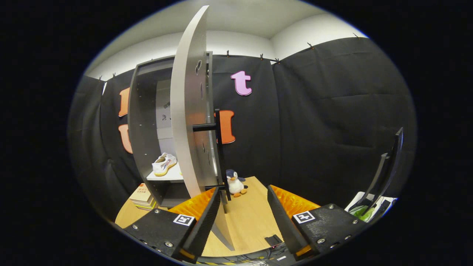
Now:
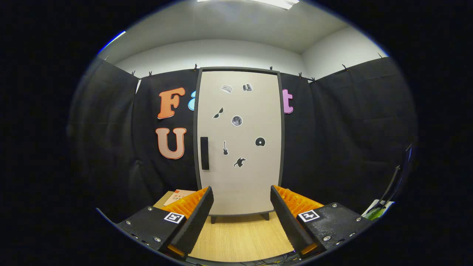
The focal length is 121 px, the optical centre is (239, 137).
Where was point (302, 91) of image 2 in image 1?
[263, 71]
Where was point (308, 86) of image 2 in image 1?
[270, 67]
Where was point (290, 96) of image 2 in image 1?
[248, 78]
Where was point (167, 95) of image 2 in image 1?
[125, 93]
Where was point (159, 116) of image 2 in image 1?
[119, 114]
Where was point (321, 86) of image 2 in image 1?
[285, 66]
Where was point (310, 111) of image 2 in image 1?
[275, 93]
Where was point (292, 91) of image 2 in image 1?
[250, 72]
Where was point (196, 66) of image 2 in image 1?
[151, 60]
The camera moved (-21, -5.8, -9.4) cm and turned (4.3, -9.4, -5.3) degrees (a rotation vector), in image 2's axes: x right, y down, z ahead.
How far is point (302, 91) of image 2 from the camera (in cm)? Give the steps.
Match in image 1: (263, 71)
Lens distortion: too large to triangulate
Estimated depth ≈ 117.8 cm
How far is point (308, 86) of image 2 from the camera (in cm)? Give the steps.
Match in image 1: (270, 67)
Lens distortion: too large to triangulate
Estimated depth ≈ 116.4 cm
